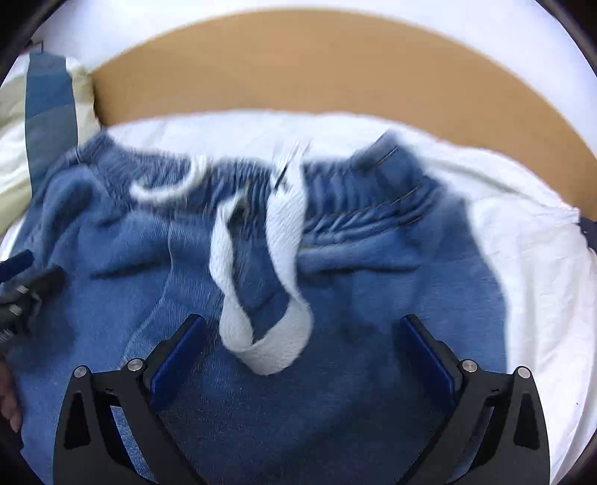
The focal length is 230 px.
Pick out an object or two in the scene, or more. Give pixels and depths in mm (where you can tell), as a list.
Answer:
- pants [336,299]: 112 mm
- white drawstring [280,261]

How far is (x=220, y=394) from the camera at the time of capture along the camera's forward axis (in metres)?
0.083

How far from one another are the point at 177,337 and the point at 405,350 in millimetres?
102

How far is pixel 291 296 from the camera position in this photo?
10.8 centimetres

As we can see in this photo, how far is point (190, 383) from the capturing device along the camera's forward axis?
0.277 ft

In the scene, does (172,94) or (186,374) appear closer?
(186,374)

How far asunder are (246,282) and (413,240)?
9.8 centimetres

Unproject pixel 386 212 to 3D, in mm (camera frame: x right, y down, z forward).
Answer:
(52, -23, 130)

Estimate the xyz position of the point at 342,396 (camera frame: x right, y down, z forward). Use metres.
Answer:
(0.019, 0.064, 0.086)

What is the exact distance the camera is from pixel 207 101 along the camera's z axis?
0.324 meters

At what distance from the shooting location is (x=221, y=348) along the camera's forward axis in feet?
0.315

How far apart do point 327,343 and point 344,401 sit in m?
0.029

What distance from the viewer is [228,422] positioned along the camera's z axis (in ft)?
0.247

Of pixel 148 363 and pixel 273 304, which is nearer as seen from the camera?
pixel 148 363

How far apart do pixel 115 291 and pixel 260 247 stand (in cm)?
10.6

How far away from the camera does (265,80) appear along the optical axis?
0.289 m

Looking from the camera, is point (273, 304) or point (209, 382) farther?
point (273, 304)

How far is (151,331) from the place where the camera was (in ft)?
0.330
